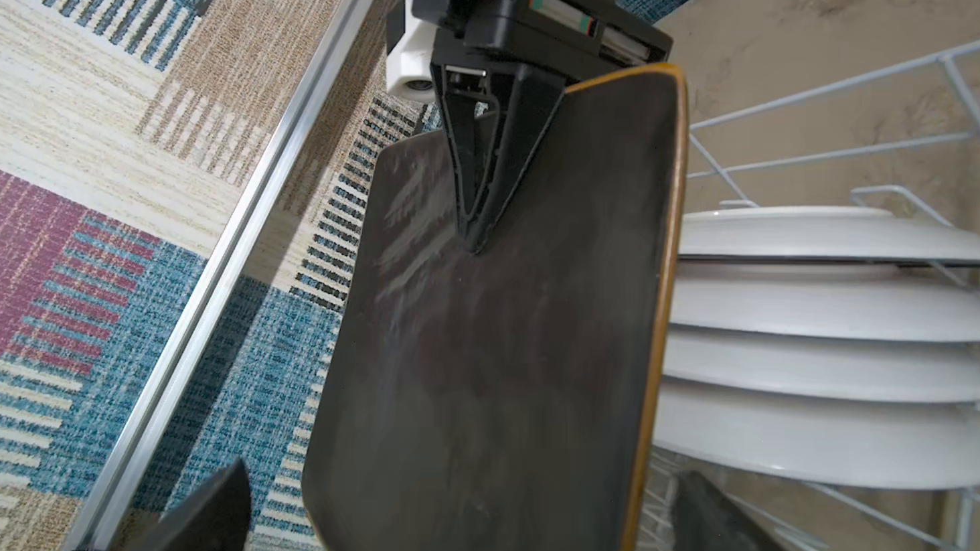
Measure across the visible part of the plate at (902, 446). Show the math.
Real size ≈ 3.0 cm
Opposite edges: (834, 483), (841, 400)
Size in the image = √((841 − 834)² + (483 − 400)²) = 83 px
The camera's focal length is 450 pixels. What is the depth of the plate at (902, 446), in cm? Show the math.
Distance from the camera = focal length × real size / size in the image = 450 × 3.0 / 83 = 16.3 cm
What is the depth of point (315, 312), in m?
0.501
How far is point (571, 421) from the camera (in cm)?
13.2
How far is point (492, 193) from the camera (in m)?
0.175
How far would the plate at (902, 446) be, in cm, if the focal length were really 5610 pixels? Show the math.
Distance from the camera = focal length × real size / size in the image = 5610 × 3.0 / 83 = 202.8 cm
